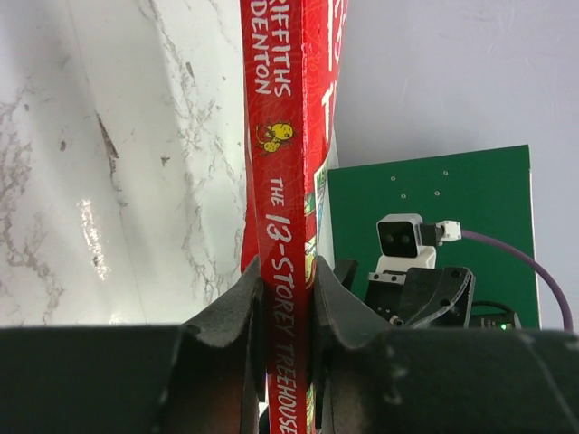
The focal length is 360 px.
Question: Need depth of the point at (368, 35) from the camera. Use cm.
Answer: 70.0 centimetres.

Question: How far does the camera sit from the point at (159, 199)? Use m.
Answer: 0.295 metres.

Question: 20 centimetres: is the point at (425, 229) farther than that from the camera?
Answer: Yes.

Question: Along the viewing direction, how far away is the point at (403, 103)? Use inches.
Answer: 27.6 inches.

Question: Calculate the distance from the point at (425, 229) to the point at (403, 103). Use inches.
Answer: 17.0 inches.

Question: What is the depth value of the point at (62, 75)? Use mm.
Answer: 229 millimetres.

